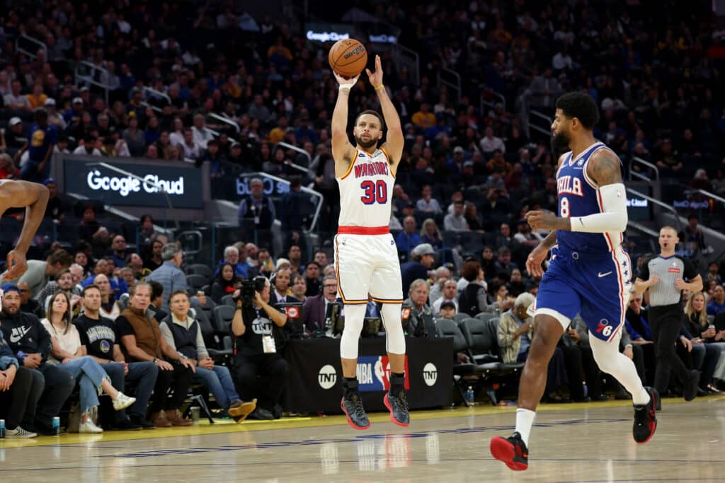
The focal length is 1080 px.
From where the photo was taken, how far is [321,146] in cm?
2128

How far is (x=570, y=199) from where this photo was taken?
708 cm

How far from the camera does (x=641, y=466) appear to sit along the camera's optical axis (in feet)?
24.6

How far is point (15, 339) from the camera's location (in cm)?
1127

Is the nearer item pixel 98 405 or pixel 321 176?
pixel 98 405

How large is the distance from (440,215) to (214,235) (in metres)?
5.91

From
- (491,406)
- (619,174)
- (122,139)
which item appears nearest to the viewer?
(619,174)

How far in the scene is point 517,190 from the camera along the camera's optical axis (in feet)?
78.6

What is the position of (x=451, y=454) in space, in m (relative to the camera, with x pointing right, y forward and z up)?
(0.70, 8.58, -1.69)

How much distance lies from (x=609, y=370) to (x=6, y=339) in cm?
666

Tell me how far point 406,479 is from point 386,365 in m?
6.86

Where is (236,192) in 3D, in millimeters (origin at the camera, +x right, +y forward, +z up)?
(-2357, 20297, 916)

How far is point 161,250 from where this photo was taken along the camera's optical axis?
15523 mm

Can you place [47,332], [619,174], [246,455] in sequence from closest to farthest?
[619,174] < [246,455] < [47,332]

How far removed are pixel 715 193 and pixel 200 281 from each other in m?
14.8

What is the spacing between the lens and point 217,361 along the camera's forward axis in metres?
14.0

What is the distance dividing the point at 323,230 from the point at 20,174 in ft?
18.1

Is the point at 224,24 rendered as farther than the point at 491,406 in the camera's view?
Yes

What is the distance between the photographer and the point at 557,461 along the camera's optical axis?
7910 mm

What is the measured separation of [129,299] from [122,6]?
1387 centimetres

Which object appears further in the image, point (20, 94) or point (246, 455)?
point (20, 94)

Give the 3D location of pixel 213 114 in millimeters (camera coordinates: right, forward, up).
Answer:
(-3092, 22453, 2644)

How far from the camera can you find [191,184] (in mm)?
19859
